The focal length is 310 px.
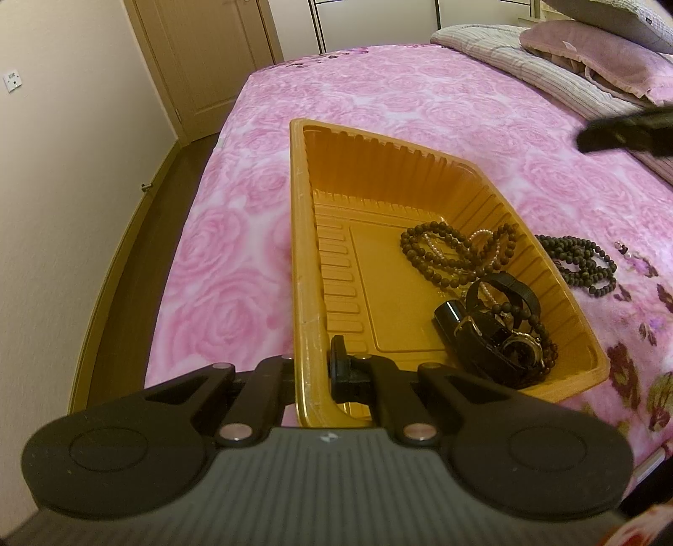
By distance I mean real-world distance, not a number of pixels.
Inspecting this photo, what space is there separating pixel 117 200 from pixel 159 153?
23.68 inches

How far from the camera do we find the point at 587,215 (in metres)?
0.294

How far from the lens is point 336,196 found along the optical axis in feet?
0.954

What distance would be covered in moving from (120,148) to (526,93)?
1769 millimetres

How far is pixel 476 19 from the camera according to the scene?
1543 mm

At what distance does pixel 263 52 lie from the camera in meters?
1.669

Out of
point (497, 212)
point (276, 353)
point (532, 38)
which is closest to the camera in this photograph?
point (276, 353)

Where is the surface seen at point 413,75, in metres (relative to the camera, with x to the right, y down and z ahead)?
(0.231, -0.523, 0.724)

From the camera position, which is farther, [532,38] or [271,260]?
[532,38]

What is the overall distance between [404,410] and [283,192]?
35.2cm

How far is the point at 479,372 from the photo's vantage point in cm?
17.4

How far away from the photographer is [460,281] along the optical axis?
24.3 cm

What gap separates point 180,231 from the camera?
1384 mm

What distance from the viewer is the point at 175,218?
1.469 metres

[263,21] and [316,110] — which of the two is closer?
[316,110]

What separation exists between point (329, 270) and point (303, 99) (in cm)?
59.5

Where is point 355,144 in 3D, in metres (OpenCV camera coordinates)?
(0.024, -0.112, 0.273)

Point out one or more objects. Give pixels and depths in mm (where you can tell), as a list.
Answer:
- pink rose bedspread (419, 104): 580 mm
- pearl strand (483, 234)
- dark floor (145, 267): 1261 mm
- brown bead necklace (456, 251)
- door (202, 62): 1633 mm
- orange plastic tray (370, 177): 293 mm
